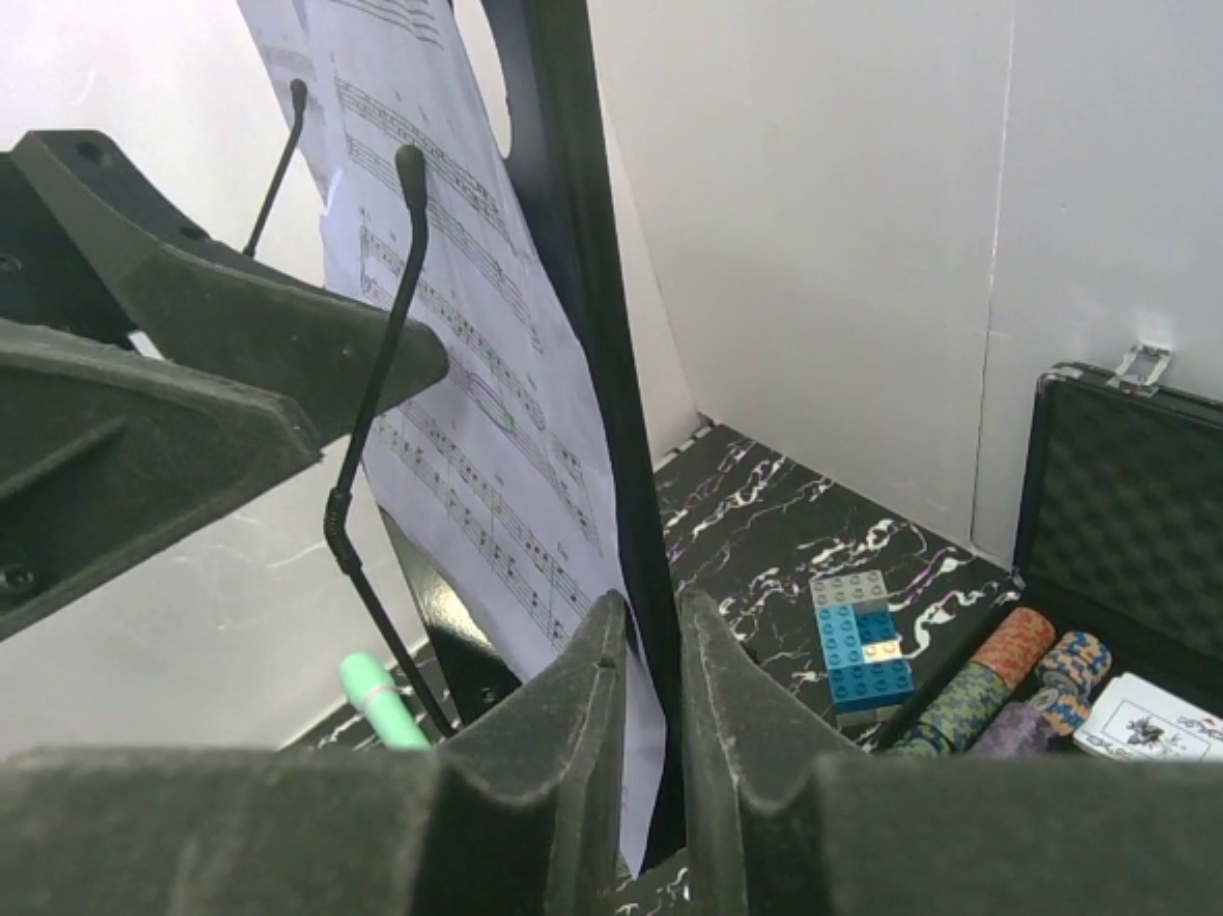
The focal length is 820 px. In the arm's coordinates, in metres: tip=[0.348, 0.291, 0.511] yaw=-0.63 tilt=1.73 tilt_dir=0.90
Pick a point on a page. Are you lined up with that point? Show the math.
Page: at (490, 467)
Spot straight below the gripper: (656, 613)
Gap right in the image ≈ -0.039 m
Gap up in the image ≈ 0.050 m
Image right, in the arm's axes = (cos(yaw), sin(yaw)) = (cos(-0.63), sin(-0.63)) = (0.808, -0.589)
Image up, in the arm's axes = (-sin(yaw), cos(yaw)) = (0.589, 0.808)
Move = gap right * image right + gap up * image up = -0.039 * (0.808, -0.589) + 0.050 * (0.589, 0.808) = (-0.002, 0.063) m
Target = tip + move = (0.348, 0.291) + (-0.002, 0.063) = (0.346, 0.354) m
Distance to move = sqrt((-0.002)^2 + 0.063^2) = 0.063 m
Lined up (within 0.02 m)? 0.063 >= 0.02, so no
